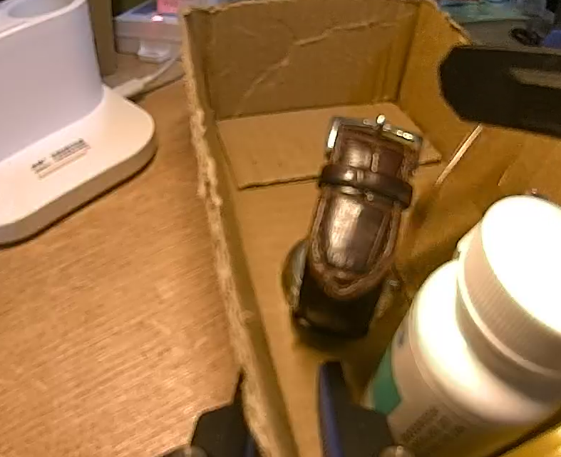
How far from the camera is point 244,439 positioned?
83 millimetres

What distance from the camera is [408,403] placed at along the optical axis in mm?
88

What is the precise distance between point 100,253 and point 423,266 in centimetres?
12.4

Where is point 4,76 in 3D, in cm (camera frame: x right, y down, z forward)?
(-11.7, -6.7, 15.2)

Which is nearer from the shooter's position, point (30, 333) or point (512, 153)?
point (30, 333)

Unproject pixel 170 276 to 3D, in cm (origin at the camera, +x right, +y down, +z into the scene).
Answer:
(-3.9, 1.7, 15.3)

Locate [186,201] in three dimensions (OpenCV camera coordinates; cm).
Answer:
(-3.9, -1.1, 17.9)

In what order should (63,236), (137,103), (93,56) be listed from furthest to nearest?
1. (137,103)
2. (93,56)
3. (63,236)

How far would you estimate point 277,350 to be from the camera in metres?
0.135

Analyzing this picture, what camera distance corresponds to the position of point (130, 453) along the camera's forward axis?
0.354 feet

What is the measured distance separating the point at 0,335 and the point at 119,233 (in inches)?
2.42

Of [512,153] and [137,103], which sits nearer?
[512,153]

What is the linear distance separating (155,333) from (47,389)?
41 millimetres

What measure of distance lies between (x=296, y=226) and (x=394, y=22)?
0.121m

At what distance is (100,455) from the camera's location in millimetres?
106

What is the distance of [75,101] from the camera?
0.626 feet

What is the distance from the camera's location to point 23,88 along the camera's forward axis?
0.162m

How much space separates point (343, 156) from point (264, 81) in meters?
0.123

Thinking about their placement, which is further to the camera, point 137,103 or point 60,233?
point 137,103

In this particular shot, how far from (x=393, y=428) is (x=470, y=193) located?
0.126 meters

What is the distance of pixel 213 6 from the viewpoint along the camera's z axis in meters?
0.175

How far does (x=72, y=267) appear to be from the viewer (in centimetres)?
15.1

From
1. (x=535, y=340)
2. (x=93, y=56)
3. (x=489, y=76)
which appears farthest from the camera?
(x=93, y=56)
